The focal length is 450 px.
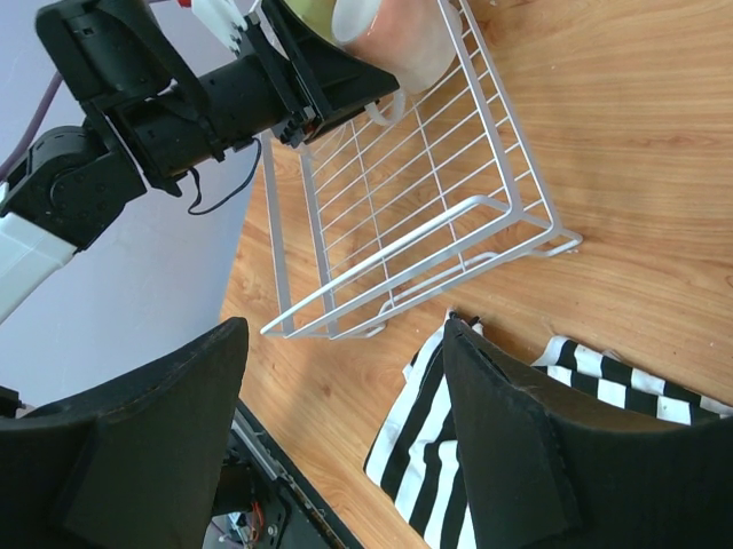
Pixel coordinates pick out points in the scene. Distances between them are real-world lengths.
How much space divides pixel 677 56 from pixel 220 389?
1.216 ft

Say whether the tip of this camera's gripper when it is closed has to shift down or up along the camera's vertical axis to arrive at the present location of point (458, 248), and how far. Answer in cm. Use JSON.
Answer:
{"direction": "up", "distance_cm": 3.5}

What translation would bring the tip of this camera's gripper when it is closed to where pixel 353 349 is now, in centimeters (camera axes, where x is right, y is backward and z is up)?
(-0.5, -37.4, -7.2)

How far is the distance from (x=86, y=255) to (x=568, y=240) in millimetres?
699

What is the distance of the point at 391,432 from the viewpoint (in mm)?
436

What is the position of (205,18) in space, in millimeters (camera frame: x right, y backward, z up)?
(-125, -351, 201)

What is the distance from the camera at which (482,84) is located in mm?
433

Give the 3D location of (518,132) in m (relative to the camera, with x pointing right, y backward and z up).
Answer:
(0.116, -0.332, 0.104)

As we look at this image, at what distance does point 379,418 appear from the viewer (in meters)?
0.475

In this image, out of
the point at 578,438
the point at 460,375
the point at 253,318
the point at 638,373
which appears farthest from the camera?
the point at 253,318

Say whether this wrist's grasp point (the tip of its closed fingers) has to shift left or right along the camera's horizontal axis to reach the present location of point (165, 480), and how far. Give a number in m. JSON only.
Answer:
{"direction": "left", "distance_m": 0.033}

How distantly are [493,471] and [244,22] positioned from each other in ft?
1.138

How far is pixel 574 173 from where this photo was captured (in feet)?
1.162

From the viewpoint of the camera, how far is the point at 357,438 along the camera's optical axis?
0.496m

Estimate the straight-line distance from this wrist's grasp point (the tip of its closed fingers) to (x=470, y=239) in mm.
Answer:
170

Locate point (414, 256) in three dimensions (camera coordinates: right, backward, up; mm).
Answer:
(54, -472, 16)

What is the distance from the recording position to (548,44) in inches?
15.28

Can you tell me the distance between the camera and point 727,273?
0.894ft

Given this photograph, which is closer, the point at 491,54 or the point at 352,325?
the point at 491,54

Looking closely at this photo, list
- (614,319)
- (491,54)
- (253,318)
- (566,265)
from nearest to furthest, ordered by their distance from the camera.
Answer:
(614,319) < (566,265) < (491,54) < (253,318)

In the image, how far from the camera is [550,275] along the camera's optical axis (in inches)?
14.08

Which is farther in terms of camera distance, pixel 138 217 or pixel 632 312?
pixel 138 217

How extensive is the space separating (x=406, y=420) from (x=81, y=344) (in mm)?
597

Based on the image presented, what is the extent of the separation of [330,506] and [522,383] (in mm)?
497

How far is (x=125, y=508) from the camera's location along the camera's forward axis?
73mm

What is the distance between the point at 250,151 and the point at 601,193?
630mm

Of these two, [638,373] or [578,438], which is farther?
[638,373]
